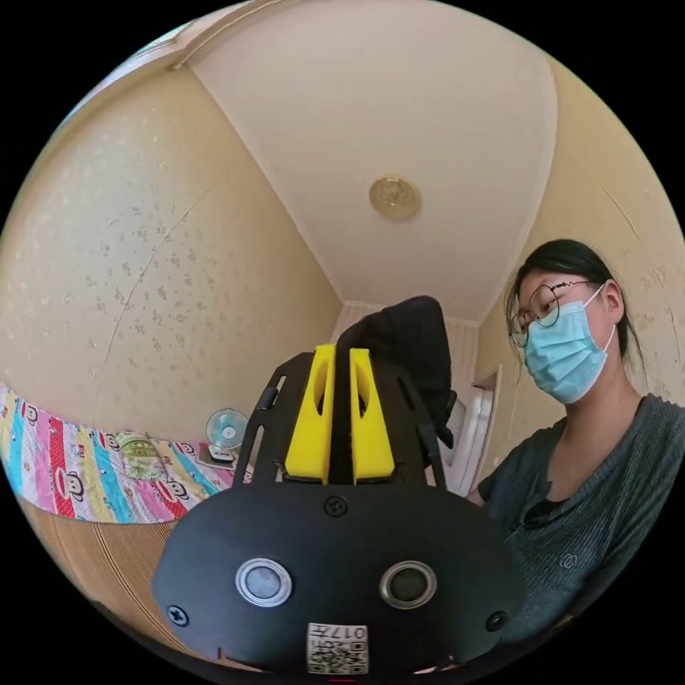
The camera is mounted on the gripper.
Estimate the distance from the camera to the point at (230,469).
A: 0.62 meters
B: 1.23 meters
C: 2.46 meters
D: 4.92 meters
B: 1.23 meters
